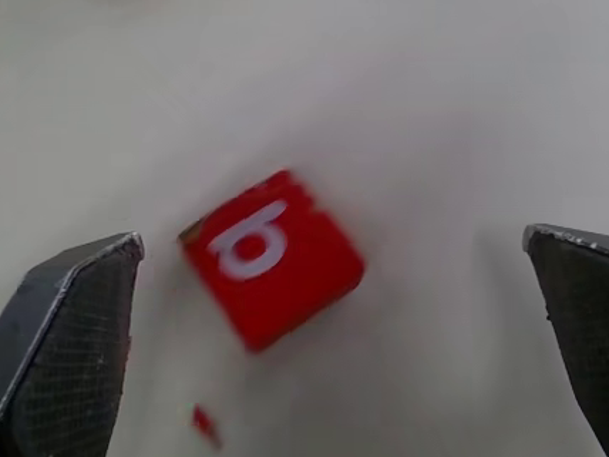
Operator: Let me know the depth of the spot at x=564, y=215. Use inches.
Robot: 5 in
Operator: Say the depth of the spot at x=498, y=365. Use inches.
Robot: 4 in
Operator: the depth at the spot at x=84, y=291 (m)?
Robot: 0.08 m
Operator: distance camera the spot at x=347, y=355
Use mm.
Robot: 117 mm
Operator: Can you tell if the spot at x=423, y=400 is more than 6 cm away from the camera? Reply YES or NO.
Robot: YES
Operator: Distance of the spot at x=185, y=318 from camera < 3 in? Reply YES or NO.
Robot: NO
